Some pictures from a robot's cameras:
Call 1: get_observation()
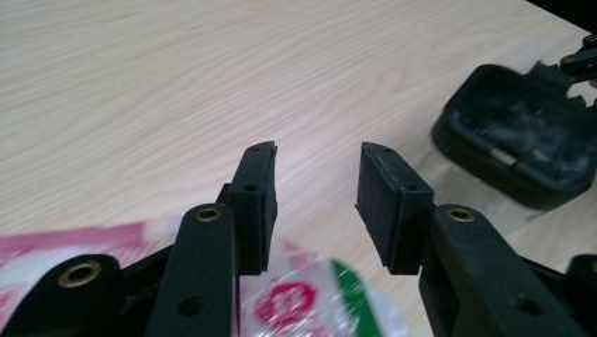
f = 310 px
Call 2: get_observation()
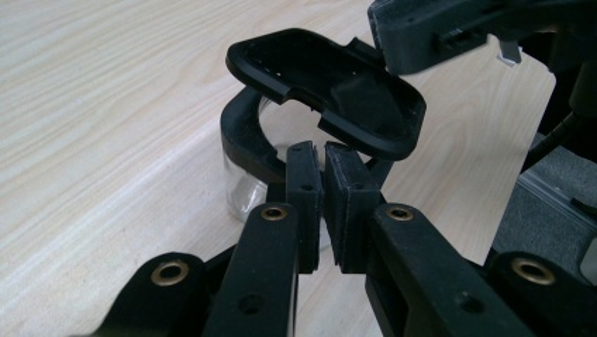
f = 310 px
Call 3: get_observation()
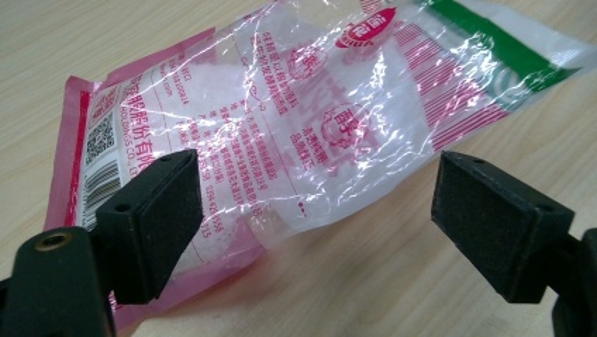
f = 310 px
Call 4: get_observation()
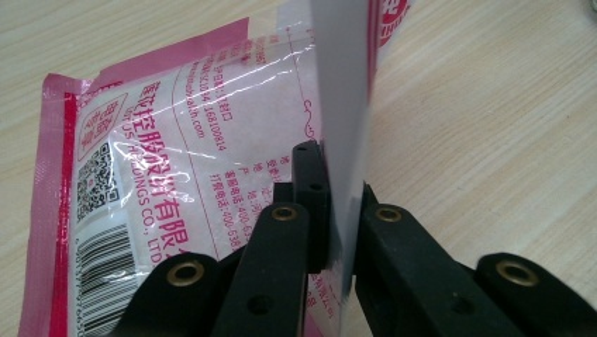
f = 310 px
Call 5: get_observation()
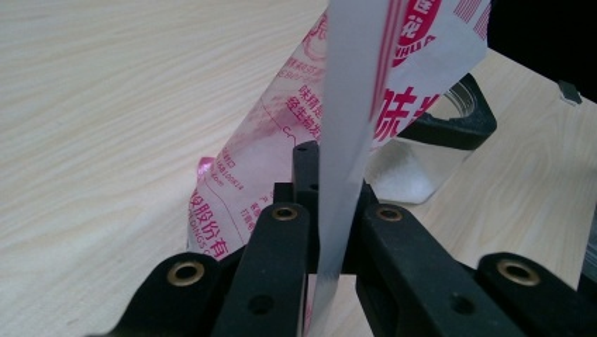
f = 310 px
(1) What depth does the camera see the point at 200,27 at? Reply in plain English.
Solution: The z-distance from the camera to the point at 200,27 is 0.335 meters.
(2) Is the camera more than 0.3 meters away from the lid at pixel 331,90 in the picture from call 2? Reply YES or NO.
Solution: NO
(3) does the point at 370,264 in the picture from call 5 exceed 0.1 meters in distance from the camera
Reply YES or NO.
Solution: NO
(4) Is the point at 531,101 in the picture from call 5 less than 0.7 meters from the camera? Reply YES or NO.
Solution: YES
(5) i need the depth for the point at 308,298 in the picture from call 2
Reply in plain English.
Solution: Measured from the camera, the point at 308,298 in the picture from call 2 is 0.174 meters away.
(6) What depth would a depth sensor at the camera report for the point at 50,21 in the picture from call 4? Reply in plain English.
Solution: The depth of the point at 50,21 in the picture from call 4 is 0.186 meters.
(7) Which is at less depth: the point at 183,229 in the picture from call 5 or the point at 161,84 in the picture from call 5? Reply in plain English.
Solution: In the depth comparison of the point at 183,229 in the picture from call 5 and the point at 161,84 in the picture from call 5, the closer one is the point at 183,229 in the picture from call 5.
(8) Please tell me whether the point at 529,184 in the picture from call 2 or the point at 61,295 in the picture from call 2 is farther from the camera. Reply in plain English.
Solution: Between the point at 529,184 in the picture from call 2 and the point at 61,295 in the picture from call 2, the one lying at greater depth is the point at 529,184 in the picture from call 2.
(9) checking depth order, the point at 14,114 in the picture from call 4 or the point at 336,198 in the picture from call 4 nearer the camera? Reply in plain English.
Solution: For the point at 14,114 in the picture from call 4 versus the point at 336,198 in the picture from call 4, closer to the camera is the point at 336,198 in the picture from call 4.
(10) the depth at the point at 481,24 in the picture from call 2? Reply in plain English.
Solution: The depth of the point at 481,24 in the picture from call 2 is 0.110 meters.
